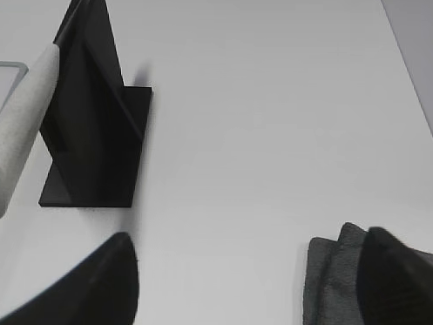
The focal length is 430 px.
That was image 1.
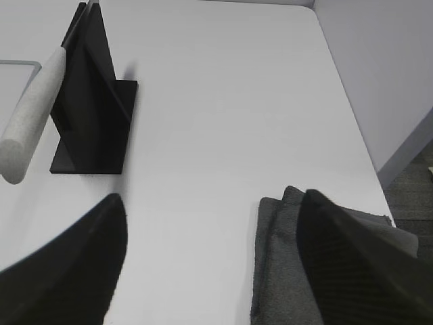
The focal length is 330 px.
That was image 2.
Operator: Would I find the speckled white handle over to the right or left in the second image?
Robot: Left
